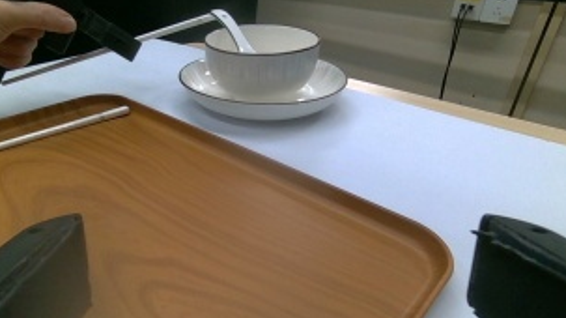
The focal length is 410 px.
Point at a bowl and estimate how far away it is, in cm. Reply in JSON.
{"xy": [268, 73], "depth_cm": 37.2}
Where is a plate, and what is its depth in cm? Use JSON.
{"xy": [290, 105], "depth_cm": 37.3}
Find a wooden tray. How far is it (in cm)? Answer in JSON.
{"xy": [268, 281], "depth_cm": 22.5}
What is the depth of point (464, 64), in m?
1.340
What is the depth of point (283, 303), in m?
0.211
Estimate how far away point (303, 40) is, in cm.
41.7
